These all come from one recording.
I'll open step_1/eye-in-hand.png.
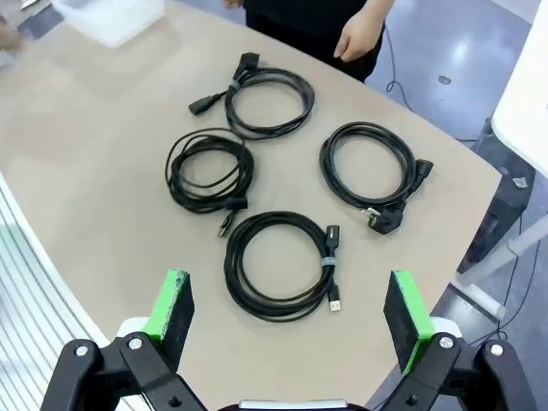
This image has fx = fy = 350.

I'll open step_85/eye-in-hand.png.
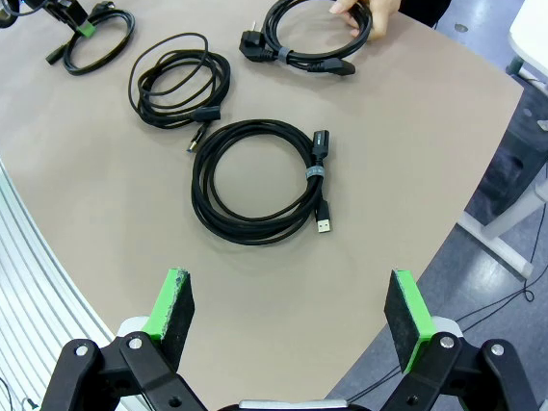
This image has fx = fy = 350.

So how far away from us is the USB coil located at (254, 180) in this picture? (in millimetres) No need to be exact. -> 392
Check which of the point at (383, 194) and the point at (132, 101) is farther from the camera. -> point at (132, 101)
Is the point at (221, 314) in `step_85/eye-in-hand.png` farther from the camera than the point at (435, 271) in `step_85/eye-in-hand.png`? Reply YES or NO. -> NO
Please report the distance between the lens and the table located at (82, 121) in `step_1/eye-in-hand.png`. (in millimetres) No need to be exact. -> 617
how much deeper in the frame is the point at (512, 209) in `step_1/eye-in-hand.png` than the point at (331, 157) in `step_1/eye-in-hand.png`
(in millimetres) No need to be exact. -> 484
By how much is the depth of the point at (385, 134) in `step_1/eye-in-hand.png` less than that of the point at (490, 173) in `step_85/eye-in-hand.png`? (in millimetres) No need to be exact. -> 559
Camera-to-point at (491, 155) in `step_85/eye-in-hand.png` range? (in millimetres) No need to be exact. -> 366
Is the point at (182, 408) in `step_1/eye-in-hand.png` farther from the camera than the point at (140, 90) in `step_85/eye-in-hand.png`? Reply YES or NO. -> NO
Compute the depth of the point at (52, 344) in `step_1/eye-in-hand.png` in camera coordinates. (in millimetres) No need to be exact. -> 565
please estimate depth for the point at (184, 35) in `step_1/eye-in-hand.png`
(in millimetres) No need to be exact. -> 712
